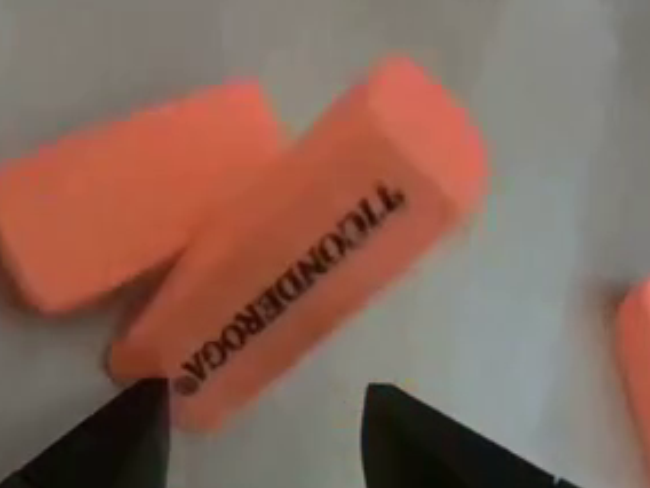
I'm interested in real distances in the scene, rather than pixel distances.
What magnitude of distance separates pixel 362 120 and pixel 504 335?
88mm

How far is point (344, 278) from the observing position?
3.72 inches

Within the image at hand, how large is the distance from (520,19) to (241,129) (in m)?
0.105

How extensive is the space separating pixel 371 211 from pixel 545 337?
0.095 metres

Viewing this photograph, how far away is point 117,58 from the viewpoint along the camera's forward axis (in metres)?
0.114

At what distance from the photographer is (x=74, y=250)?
0.091 m

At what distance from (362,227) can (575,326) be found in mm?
105

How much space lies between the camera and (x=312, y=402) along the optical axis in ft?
0.412

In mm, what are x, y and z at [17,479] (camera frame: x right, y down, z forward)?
(-30, 23, 67)

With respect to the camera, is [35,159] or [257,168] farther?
[257,168]

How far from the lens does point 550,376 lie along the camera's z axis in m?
0.170

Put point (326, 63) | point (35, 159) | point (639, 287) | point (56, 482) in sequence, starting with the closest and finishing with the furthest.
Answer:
1. point (56, 482)
2. point (35, 159)
3. point (326, 63)
4. point (639, 287)

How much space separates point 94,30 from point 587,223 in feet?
0.423

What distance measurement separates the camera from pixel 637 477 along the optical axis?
0.184m

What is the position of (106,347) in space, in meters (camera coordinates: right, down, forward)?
(-0.031, 0.015, 0.103)

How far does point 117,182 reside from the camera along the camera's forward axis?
97mm

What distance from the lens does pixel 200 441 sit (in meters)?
0.110

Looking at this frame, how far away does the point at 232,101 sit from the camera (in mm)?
112

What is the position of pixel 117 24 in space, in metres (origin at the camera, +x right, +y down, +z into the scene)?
(-0.033, -0.035, 0.116)

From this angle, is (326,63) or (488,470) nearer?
(488,470)

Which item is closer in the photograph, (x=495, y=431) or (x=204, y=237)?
(x=204, y=237)

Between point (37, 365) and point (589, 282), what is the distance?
13.6cm

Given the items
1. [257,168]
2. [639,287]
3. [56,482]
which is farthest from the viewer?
[639,287]
